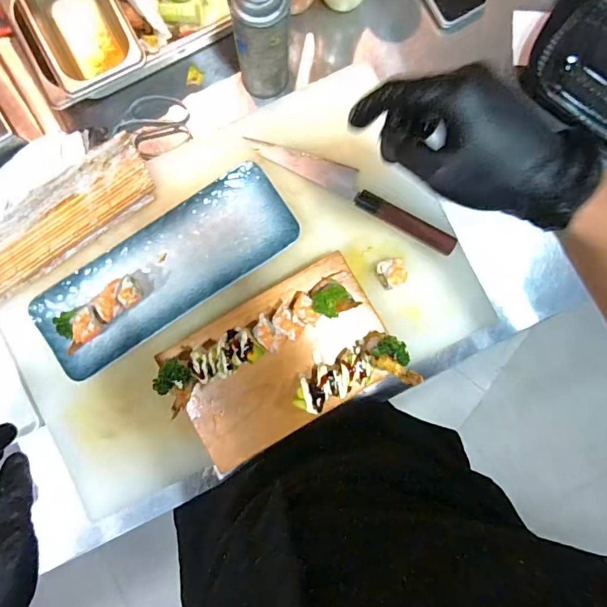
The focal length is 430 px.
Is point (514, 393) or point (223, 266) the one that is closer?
point (223, 266)

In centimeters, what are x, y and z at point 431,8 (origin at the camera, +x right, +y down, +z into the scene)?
(17.5, -40.9, 58.8)

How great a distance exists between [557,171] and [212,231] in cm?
39.5

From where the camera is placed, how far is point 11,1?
0.504m

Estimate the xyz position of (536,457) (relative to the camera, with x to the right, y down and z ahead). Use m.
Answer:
(0.729, 0.480, 1.421)

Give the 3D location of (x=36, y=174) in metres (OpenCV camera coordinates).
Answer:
(-0.329, -0.160, 0.513)

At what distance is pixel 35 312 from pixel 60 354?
0.061 m

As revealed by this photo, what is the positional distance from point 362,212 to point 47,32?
1.486ft

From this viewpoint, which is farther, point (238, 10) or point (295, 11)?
point (295, 11)

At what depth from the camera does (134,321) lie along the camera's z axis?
1.788ft

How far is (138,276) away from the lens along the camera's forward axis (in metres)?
0.545

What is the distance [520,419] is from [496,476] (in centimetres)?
20.9

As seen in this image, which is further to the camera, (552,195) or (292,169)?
(292,169)

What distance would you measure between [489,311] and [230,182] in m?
0.380

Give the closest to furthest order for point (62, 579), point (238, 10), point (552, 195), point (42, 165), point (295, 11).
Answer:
point (552, 195), point (238, 10), point (42, 165), point (295, 11), point (62, 579)

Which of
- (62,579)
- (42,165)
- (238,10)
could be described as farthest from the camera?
(62,579)

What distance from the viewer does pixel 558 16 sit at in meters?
0.589

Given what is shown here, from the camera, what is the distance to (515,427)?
4.685 ft

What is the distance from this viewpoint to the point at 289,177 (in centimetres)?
56.4

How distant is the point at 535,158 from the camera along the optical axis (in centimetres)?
25.9

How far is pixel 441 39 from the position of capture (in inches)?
23.09

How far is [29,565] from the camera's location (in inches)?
11.89

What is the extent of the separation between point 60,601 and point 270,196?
137.3cm
